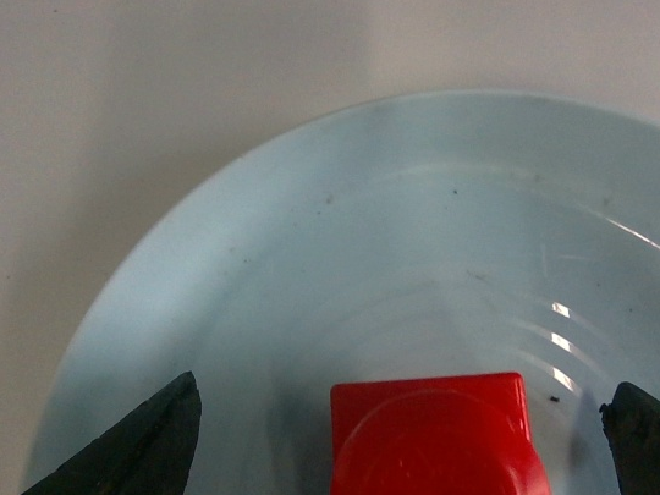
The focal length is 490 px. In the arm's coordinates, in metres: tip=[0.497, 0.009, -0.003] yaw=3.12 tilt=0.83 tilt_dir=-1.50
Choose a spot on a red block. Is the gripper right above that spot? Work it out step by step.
Red block: at (438, 472)
Going straight down, the gripper lands at: (403, 391)
Error right in the picture: about 0.006 m
Error up in the picture: about -0.013 m
Picture right, in the arm's axes = (cos(yaw), sin(yaw)) = (cos(3.12), sin(3.12)) = (-1.000, 0.022)
Picture up, in the arm's axes = (-sin(yaw), cos(yaw)) = (-0.022, -1.000)
Move = error right * picture right + error up * picture up = 0.006 * (-1.000, 0.022) + (-0.013) * (-0.022, -1.000) = (-0.006, 0.013) m
Target = tip + move = (0.497, 0.009) + (-0.006, 0.013) = (0.491, 0.022) m
Length of the move = sqrt((-0.006)^2 + 0.013^2) = 0.014 m
Lined up (within 0.02 m)? 0.014 < 0.02, so yes
